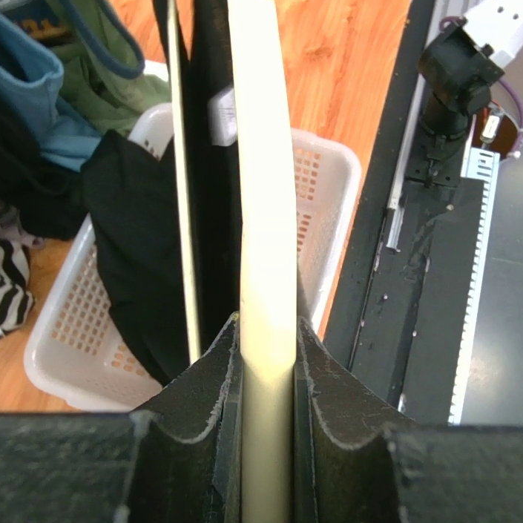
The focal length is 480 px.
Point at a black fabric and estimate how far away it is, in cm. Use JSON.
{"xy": [129, 183], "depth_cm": 52.5}
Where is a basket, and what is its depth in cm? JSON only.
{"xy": [83, 366], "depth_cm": 51.9}
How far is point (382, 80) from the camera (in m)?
0.703
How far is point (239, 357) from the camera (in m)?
0.108
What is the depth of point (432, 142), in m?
0.646
